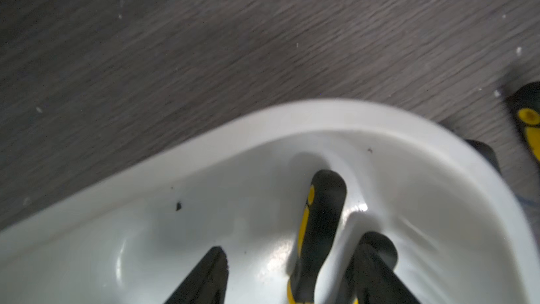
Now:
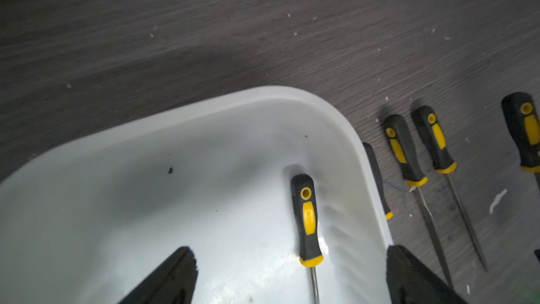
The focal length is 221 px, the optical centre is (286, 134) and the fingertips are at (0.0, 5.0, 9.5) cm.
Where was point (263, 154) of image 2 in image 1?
[303, 178]
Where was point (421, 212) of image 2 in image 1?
out of view
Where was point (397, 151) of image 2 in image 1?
out of view
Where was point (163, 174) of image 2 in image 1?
[170, 212]
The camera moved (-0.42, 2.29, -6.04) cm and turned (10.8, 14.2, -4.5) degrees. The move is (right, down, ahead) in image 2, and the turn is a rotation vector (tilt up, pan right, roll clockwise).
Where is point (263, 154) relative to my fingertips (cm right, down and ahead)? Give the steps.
Same point in image 1: (303, 178)
Lens distortion: small
With the camera's turn undone = (303, 178) rotated by (-10.8, -14.2, 4.5) degrees = (242, 224)
Shift in y = 224 - 154 = 70 px
Pixels from centre = 224 - 134 = 90 px
Depth = (focal length * move down - pixels from centre * move ahead) / shift = (221 * 2.29 - 90 * (-6.04)) / 70 = (506.09 - (-543.6)) / 70 = 1049.69 / 70 = 15.0 cm
Right of the camera: about -1.6 cm
Down from the camera: about 1.2 cm
Offset = (right, down, depth) - fingertips = (-1.6, 1.2, 15.0) - (0.0, 5.0, 9.5) = (-1.6, -3.8, 5.5) cm
If I closed now, would that point be between the fingertips? no
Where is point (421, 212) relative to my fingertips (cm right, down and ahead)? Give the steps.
Same point in image 1: out of view, so can't triangulate
Depth by eye: about 20.6 cm
Right of the camera: about 12.6 cm
Down from the camera: about 6.8 cm
Offset = (right, down, depth) - fingertips = (12.6, 6.8, 20.6) - (0.0, 5.0, 9.5) = (12.6, 1.8, 11.1) cm
If I closed now, would that point be between the fingertips? no
